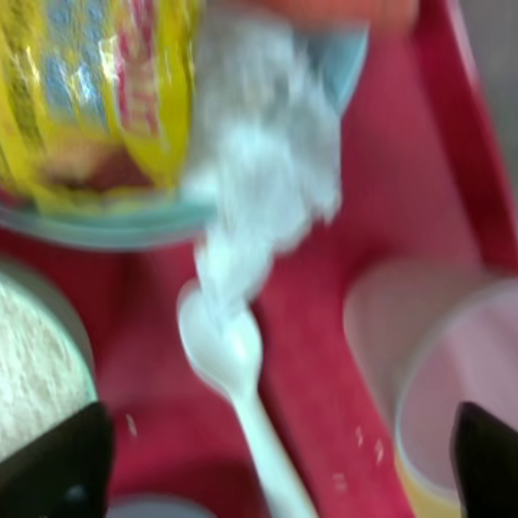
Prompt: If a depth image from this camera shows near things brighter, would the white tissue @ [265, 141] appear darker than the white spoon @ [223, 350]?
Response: No.

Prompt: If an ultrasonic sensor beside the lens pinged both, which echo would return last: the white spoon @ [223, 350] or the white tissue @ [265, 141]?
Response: The white spoon.

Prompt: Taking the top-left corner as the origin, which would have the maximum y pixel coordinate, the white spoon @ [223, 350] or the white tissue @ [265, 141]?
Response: The white spoon.

